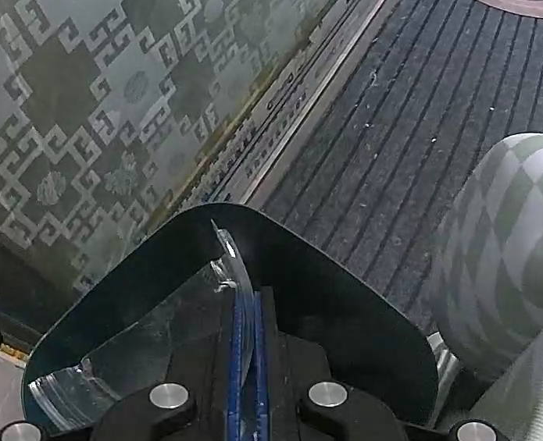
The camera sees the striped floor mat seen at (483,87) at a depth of 0.703 m.
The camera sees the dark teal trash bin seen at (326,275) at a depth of 0.315 m.
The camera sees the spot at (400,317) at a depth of 0.280 m.
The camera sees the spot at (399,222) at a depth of 0.626 m.
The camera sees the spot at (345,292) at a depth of 0.313 m.
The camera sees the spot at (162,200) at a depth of 0.494 m.
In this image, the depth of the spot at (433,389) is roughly 0.250 m.
